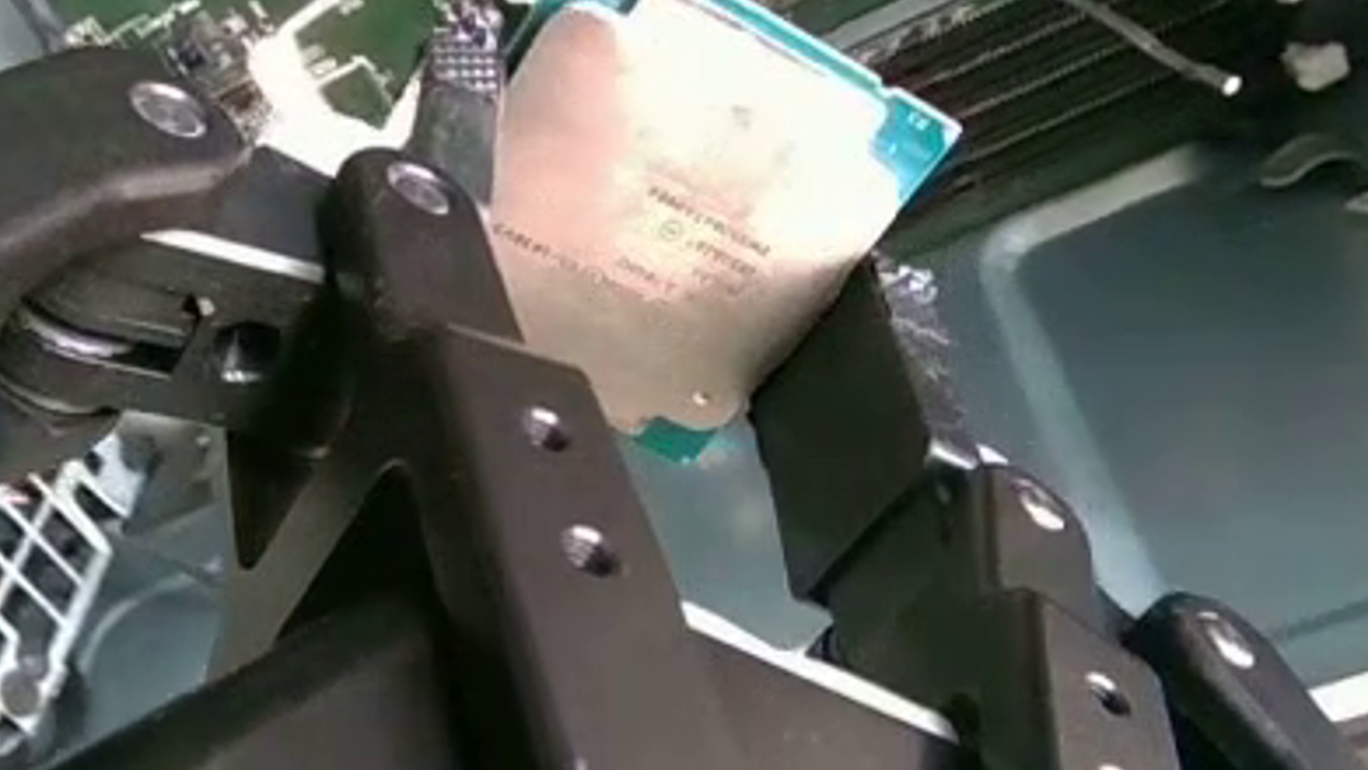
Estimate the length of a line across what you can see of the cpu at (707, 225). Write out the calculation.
Physical size ≈ 4.1 cm
Edge pixels: (503, 105), (831, 299)
Apparent size = √((831 - 503)² + (299 - 105)²) = 381 px
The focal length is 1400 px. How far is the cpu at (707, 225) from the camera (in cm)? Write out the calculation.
Depth = focal length × physical size / apparent size = 1400 × 4.1 / 381 = 15.1 cm
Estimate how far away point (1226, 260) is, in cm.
26.8
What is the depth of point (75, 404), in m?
0.101
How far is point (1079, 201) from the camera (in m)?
0.302
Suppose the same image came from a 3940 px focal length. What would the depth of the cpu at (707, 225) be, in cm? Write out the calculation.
Depth = focal length × physical size / apparent size = 3940 × 4.1 / 381 = 42.4 cm
